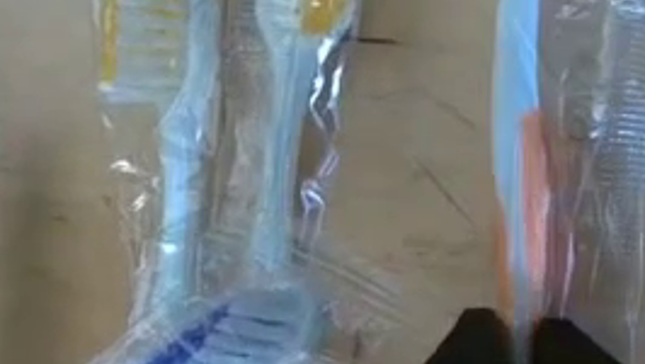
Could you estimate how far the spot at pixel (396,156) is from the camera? 9.2 centimetres, roughly.
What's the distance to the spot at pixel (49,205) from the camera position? It's 11.5 centimetres away.
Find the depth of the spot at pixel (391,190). Approximately 9.2 centimetres.
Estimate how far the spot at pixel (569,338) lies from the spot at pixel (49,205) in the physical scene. My estimate is 7.3 centimetres.
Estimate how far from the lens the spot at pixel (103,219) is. Around 11.1 centimetres.
